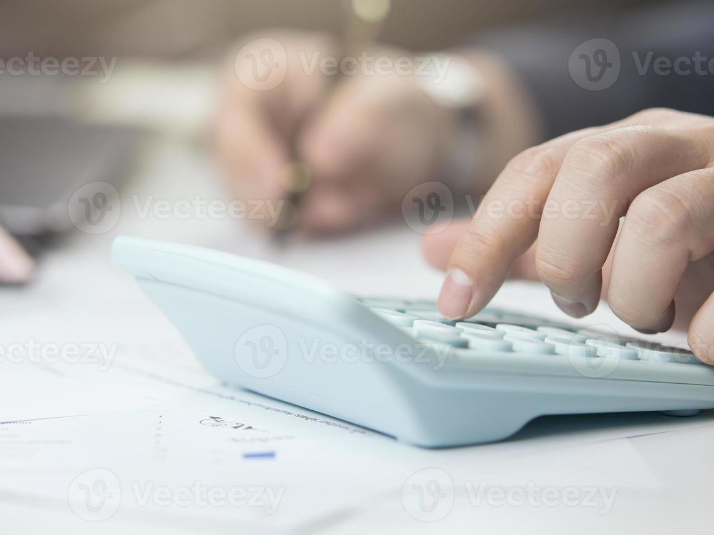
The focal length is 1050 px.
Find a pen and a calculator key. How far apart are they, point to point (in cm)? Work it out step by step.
Pen: at (347, 48), depth: about 52.8 cm
Calculator key: at (663, 354), depth: about 25.6 cm
Gap across the image: about 13.8 cm
Depth gap = 52.8 - 25.6 = 27.2 cm
Distance = sqrt(gap across the image^2 + depth gap^2) = sqrt(13.8^2 + 27.2^2) = 30.5 cm
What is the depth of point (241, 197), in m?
0.509
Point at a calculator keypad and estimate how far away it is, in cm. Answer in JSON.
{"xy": [516, 334], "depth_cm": 25.0}
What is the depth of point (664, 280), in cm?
25.6
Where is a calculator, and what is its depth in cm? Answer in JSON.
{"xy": [408, 352], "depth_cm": 21.9}
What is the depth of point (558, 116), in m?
0.598
